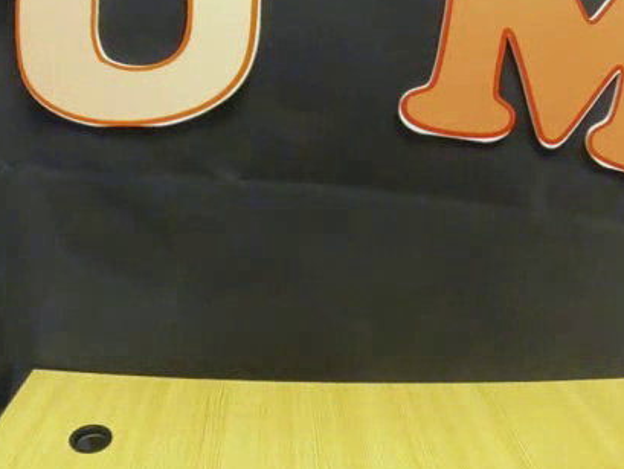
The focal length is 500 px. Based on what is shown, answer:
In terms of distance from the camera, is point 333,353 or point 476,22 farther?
point 333,353

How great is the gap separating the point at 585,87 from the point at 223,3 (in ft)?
1.240

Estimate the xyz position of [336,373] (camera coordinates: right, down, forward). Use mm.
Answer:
(36, 221, 662)

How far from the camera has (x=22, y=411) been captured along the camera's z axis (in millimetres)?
563

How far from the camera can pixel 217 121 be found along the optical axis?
49.1cm

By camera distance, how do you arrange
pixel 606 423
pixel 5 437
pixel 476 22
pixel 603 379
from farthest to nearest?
pixel 603 379 > pixel 606 423 > pixel 5 437 > pixel 476 22

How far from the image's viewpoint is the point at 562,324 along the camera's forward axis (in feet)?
2.034

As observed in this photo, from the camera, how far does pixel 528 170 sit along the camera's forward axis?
0.506 meters

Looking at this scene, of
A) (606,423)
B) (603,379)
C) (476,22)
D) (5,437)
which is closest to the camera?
(476,22)

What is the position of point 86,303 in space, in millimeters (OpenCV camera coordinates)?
(-302, 95, 597)

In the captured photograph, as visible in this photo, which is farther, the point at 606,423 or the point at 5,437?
the point at 606,423

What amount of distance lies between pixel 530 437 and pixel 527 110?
1.576 feet

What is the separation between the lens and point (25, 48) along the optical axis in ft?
1.477

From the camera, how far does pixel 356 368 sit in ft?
2.152

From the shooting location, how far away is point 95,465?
0.486 meters

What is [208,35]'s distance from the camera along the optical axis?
0.446 m

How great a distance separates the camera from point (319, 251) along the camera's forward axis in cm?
56.4

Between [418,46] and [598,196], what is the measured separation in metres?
0.289

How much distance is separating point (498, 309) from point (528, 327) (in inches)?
2.57

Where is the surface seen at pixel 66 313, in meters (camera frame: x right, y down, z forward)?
(-0.342, 0.114, 0.609)

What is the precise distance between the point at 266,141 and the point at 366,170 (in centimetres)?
11.0

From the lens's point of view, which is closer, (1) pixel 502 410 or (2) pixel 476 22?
(2) pixel 476 22

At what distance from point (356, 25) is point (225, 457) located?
1.857ft
